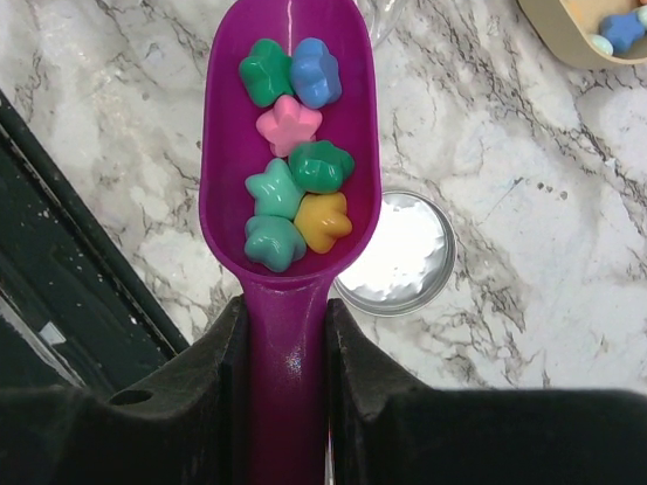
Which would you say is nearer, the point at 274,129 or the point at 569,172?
the point at 274,129

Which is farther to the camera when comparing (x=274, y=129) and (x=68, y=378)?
(x=68, y=378)

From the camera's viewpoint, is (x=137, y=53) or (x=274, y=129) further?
(x=137, y=53)

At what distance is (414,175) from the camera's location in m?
0.303

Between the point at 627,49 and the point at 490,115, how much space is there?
0.279 feet

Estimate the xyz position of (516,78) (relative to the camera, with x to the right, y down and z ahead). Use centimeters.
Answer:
(12.3, -10.4, 29.4)

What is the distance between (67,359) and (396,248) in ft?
0.780

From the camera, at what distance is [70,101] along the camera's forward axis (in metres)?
0.271

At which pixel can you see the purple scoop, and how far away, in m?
(288, 16), 0.171 m

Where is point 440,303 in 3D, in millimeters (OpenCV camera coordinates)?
(83, 43, 326)

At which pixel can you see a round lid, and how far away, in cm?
(410, 257), 31.4 cm

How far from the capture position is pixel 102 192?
28.5 centimetres

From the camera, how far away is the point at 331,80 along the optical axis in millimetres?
161

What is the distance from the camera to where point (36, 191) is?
0.928 feet

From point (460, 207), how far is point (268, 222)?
0.637 feet

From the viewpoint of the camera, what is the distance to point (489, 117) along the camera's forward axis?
0.298 meters

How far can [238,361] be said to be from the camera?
0.100m

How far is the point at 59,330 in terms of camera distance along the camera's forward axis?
30.3 centimetres

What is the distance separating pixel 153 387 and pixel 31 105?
0.866 feet
